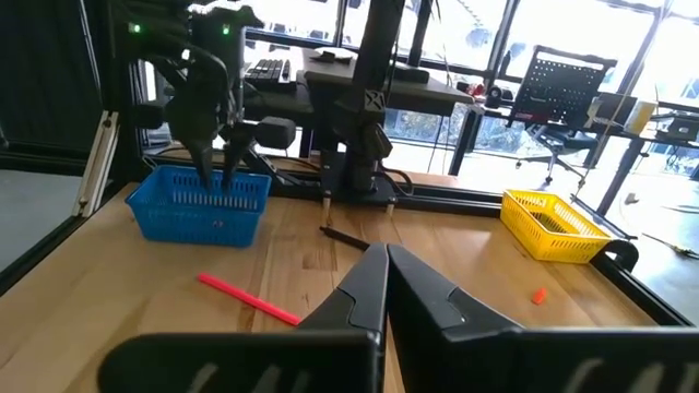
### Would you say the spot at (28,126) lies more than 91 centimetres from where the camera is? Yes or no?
yes

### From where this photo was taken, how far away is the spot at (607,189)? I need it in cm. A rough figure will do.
roughly 304 centimetres

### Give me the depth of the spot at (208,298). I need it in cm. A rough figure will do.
roughly 36 centimetres

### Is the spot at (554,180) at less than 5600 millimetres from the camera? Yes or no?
yes

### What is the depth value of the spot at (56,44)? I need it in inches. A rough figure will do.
roughly 83 inches

